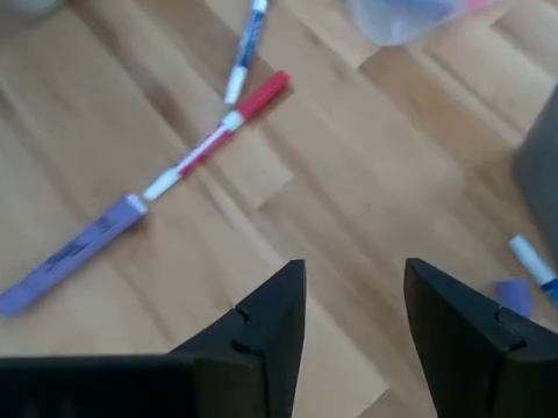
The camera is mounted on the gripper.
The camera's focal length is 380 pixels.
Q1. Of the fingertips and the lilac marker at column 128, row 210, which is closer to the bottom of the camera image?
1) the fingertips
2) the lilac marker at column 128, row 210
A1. 1) the fingertips

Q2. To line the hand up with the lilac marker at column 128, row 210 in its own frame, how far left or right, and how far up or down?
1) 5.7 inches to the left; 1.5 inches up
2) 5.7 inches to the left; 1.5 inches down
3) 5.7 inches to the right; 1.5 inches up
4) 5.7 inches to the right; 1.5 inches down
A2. 2) 5.7 inches to the left; 1.5 inches down

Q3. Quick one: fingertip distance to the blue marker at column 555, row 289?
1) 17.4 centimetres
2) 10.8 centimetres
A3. 1) 17.4 centimetres

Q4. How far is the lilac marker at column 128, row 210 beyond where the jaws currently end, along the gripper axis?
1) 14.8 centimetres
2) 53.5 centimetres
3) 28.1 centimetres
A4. 1) 14.8 centimetres

